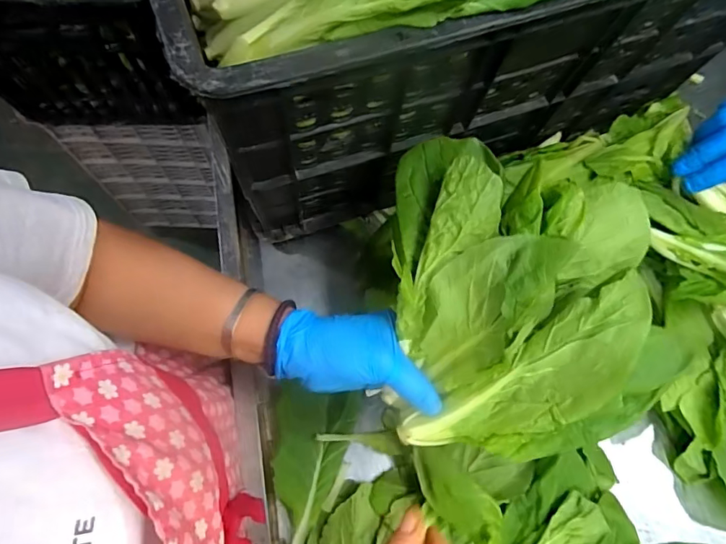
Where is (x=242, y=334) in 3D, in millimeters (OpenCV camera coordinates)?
(-88, 45, 354)

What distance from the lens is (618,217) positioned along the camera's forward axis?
33.9 centimetres

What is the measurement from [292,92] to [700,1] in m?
0.311

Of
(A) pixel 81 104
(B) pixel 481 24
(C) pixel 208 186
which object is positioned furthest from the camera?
(C) pixel 208 186

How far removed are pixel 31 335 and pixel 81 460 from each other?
0.062m

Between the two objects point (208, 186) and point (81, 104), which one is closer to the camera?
point (81, 104)

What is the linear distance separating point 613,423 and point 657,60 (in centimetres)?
32.5

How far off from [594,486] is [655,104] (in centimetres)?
39.2

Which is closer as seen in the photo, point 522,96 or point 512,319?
point 512,319

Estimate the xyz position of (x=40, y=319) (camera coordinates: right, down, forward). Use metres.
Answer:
(-0.155, 0.023, 0.234)

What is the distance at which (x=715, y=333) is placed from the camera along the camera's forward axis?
443 mm

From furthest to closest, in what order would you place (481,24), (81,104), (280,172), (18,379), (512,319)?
(81,104), (280,172), (512,319), (481,24), (18,379)

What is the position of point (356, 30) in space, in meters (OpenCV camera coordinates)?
(-0.003, -0.131, 0.266)

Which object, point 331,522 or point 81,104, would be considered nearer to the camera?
point 331,522

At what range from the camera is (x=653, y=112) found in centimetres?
52.0

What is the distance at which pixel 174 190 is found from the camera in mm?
1178

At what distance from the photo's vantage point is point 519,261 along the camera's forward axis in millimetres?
302

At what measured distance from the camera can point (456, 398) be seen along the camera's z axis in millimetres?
340

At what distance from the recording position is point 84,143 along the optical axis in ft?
3.237

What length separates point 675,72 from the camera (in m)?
0.475

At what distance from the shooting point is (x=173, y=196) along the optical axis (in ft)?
3.938

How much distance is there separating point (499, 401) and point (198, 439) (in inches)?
7.67

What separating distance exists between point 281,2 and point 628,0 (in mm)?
218
